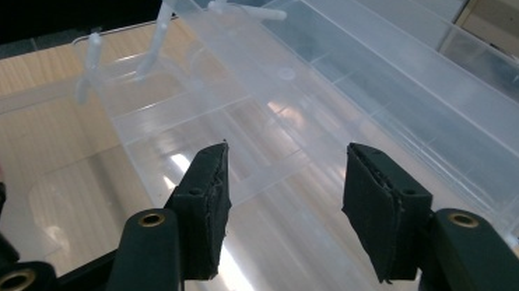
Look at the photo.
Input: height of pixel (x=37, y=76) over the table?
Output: 0 mm
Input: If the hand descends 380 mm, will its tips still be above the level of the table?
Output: nope
